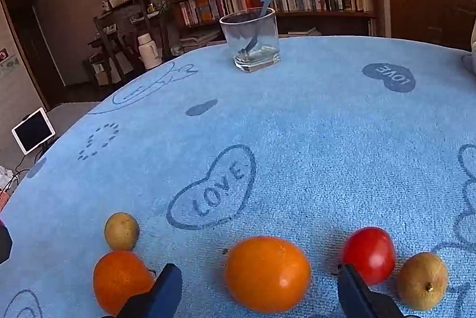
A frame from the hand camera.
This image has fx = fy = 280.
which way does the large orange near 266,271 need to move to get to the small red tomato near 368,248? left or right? right
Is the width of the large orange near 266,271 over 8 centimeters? no
